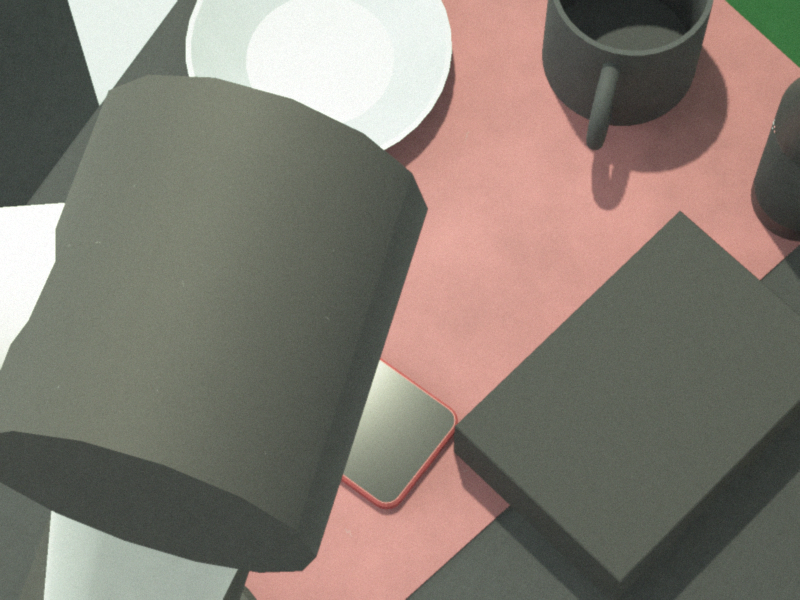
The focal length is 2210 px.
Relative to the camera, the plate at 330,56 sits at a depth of 50.9in.
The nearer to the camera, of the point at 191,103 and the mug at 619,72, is the point at 191,103.
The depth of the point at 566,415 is 46.0in.
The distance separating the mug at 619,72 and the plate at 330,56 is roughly 7.1in.
